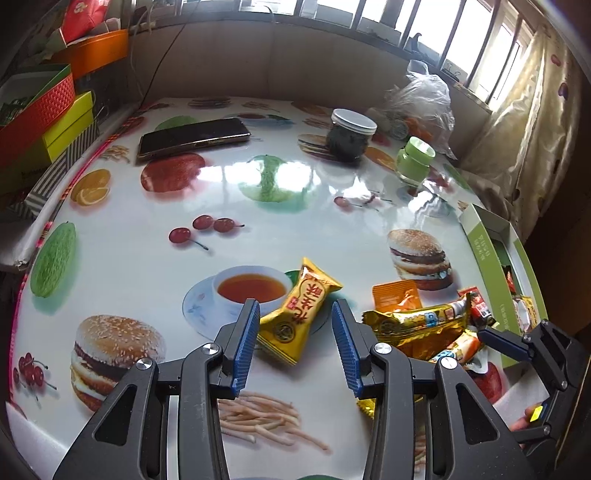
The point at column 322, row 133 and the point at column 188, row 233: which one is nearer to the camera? The point at column 188, row 233
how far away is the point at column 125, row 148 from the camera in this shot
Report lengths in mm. Around 248 mm
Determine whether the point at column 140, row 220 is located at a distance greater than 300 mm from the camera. No
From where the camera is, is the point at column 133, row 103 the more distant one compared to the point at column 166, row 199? Yes
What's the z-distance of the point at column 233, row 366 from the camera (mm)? Around 71 mm
